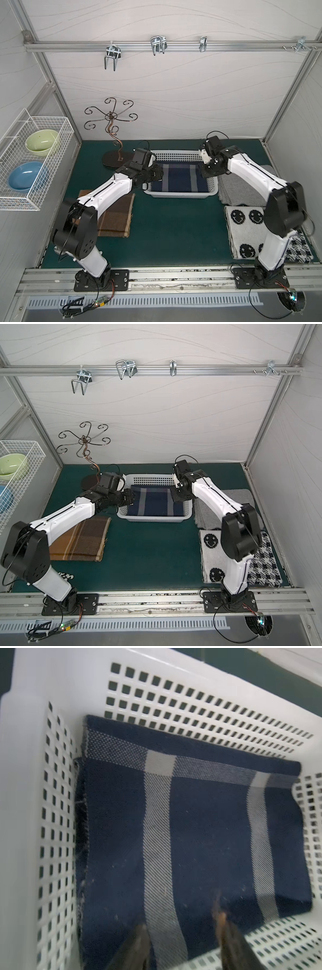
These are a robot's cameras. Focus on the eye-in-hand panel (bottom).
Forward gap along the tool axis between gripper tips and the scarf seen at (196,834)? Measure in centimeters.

Approximately 12.6 cm.

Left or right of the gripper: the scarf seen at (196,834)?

Right, I think.

